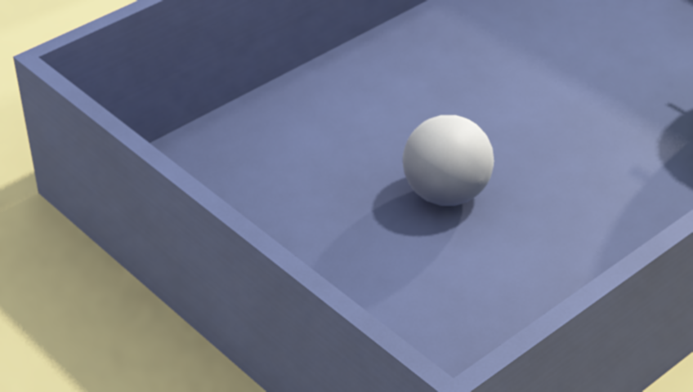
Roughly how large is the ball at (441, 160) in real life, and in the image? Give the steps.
Physical span ≈ 3.9 cm
Edge pixels: (402, 160), (493, 160)
Apparent span = 493 - 402 = 91 px
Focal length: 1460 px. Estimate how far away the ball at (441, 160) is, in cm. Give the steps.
Distance = focal length × physical span / apparent span = 1460 × 3.9 / 91 = 62.6 cm
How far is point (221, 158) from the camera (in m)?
0.67
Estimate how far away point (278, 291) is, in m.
0.52
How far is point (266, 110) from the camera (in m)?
0.70
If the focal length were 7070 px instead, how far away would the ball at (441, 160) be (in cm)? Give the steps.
Distance = focal length × physical span / apparent span = 7070 × 3.9 / 91 = 303.0 cm
